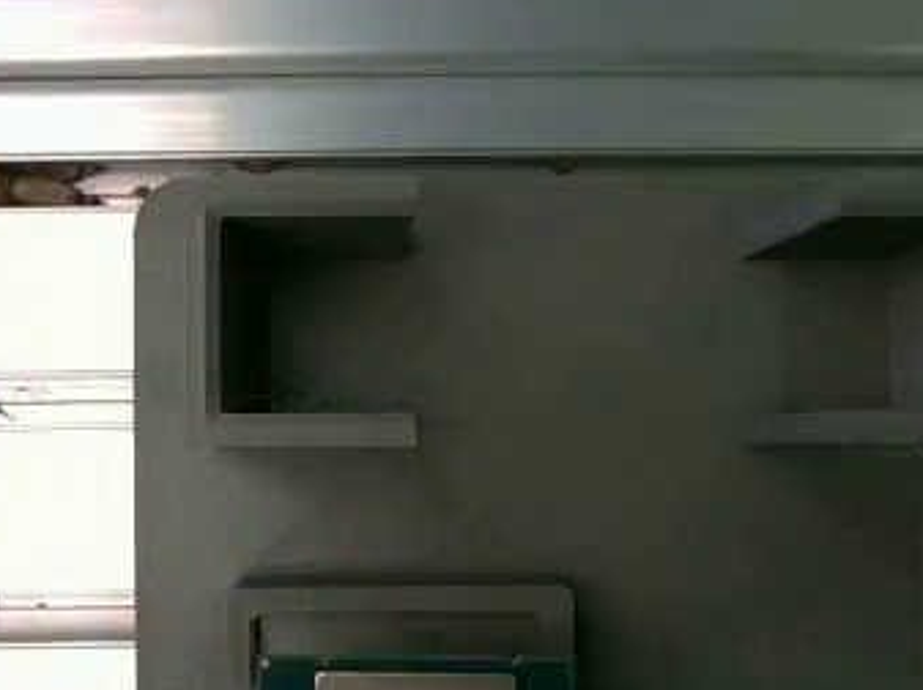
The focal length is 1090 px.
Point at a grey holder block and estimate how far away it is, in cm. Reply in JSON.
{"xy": [921, 305], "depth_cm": 18.0}
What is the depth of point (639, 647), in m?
0.191
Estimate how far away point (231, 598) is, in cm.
18.0
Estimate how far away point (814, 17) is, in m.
0.197
